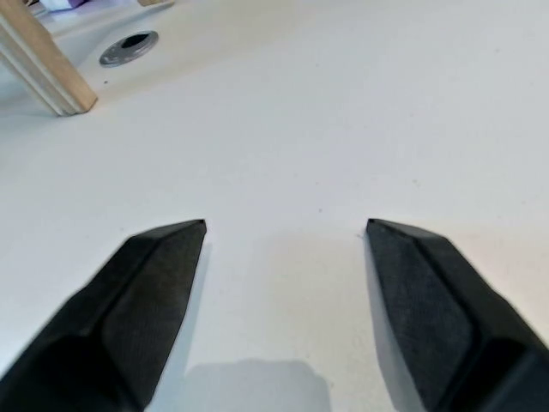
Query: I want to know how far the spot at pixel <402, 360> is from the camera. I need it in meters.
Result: 0.078 m.
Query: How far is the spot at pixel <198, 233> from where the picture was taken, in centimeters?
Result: 9.7 cm or so.
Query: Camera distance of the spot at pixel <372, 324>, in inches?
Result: 3.4 in, roughly.
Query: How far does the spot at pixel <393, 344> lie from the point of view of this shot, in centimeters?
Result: Roughly 8.1 cm from the viewpoint.
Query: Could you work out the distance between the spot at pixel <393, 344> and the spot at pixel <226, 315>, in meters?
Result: About 0.057 m.
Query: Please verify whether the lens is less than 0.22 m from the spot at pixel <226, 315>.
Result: Yes
